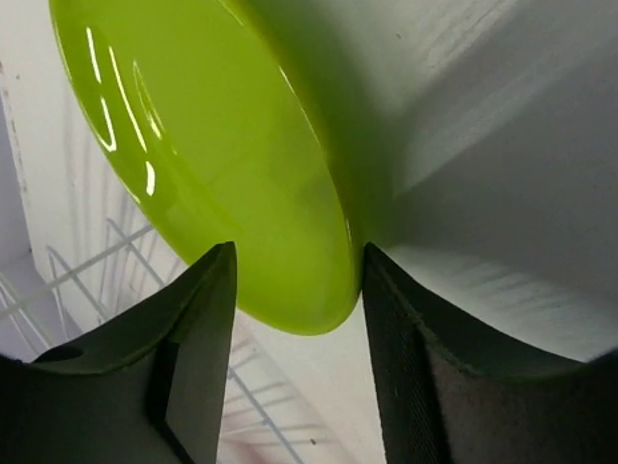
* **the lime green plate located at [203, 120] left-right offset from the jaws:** left 3.2cm
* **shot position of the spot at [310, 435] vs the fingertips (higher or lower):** lower
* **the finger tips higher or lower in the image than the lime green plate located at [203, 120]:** lower
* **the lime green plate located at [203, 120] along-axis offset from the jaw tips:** 4.4cm
